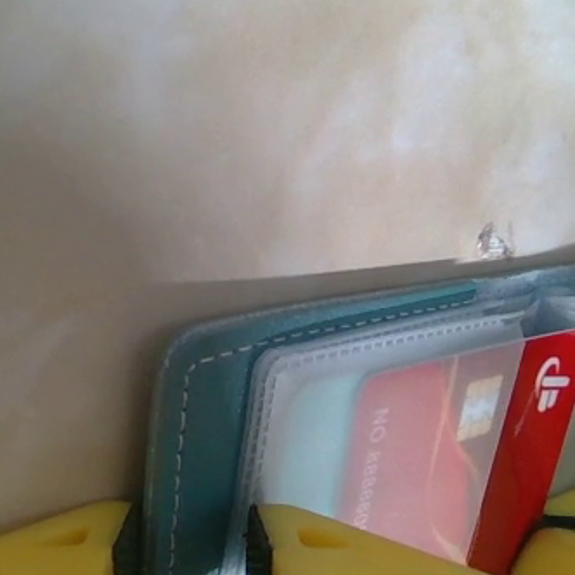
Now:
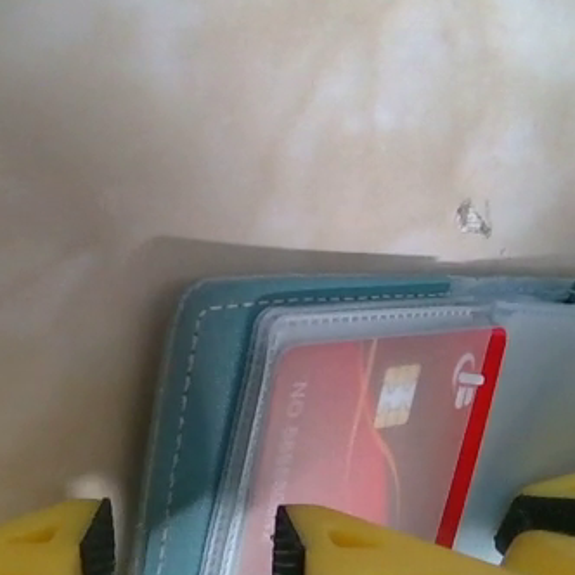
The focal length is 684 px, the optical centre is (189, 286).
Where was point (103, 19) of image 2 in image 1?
[77, 57]
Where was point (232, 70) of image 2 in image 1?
[229, 103]
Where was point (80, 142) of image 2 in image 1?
[55, 197]
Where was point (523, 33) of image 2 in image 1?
[555, 40]
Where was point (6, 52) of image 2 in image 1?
out of view
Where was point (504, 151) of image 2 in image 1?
[531, 169]
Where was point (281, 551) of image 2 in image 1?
on the gripper
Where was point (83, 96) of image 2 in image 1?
[57, 144]
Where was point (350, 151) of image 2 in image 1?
[363, 182]
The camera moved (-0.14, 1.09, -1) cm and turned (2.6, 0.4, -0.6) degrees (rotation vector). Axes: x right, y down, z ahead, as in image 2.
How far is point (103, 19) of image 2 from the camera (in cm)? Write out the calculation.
Match in image 1: (77, 57)
Lens distortion: small
Without the rotation = (77, 57) rotated by (-2.6, -0.4, 0.6) degrees = (76, 90)
Shift in y = 90 - 19 = 71 px
Pixels from centre = 90 - 286 = -196 px
Depth = (focal length · move down - pixels from centre · move ahead) / shift = (684 · 1.09 - (-196) · (-1)) / 71 = (745.56 - 196) / 71 = 549.56 / 71 = 7.7 cm
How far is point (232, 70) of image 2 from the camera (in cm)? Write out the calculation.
Match in image 1: (229, 103)
Lens distortion: small
Without the rotation = (229, 103) rotated by (-2.6, -0.4, 0.6) degrees = (226, 136)
Shift in y = 136 - 70 = 66 px
Pixels from centre = 136 - 286 = -150 px
Depth = (focal length · move down - pixels from centre · move ahead) / shift = (684 · 1.09 - (-150) · (-1)) / 66 = (745.56 - 150) / 66 = 595.56 / 66 = 9.0 cm
